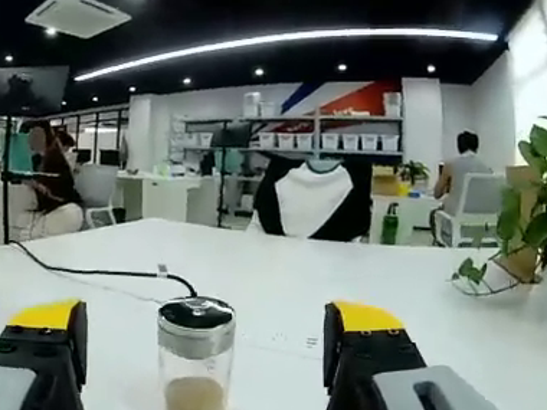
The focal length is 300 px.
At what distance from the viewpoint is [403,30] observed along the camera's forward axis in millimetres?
2899

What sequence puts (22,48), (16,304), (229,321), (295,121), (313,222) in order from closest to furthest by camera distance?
(229,321) → (16,304) → (313,222) → (22,48) → (295,121)

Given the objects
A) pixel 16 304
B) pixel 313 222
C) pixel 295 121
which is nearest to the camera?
pixel 16 304

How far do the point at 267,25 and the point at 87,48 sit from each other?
9.080 feet

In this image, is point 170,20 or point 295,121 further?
point 295,121

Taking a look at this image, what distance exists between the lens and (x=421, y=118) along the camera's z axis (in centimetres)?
437.3

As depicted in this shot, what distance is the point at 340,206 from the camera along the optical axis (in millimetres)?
997

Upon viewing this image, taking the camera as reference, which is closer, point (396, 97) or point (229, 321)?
point (229, 321)

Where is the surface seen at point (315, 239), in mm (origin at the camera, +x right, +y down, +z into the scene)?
(143, 115, 1005)

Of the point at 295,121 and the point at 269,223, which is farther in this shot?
the point at 295,121

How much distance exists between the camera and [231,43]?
3.468 meters

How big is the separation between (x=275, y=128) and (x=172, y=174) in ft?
7.048

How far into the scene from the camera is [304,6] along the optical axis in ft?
10.268

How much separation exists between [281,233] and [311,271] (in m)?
0.436

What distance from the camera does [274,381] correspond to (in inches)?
11.41

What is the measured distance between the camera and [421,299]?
0.502 meters

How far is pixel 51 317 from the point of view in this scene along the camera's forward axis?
0.076 meters

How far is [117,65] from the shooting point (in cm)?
398.8

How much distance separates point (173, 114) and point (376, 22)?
13.303ft

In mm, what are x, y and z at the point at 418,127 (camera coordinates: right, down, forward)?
(2378, -1140, 4389)

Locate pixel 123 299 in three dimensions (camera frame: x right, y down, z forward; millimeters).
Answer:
(-231, 159, 427)

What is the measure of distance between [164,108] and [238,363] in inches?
232.74

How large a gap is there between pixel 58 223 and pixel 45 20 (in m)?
2.399
